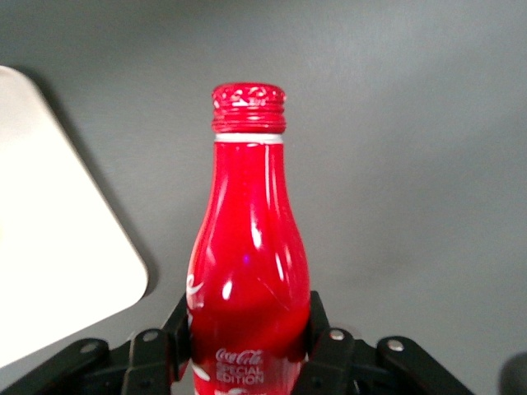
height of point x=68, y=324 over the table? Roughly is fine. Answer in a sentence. It's 0.00 m up.
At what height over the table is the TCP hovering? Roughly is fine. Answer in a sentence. The tips are 0.18 m up.
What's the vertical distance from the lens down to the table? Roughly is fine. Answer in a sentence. It's 0.32 m up.
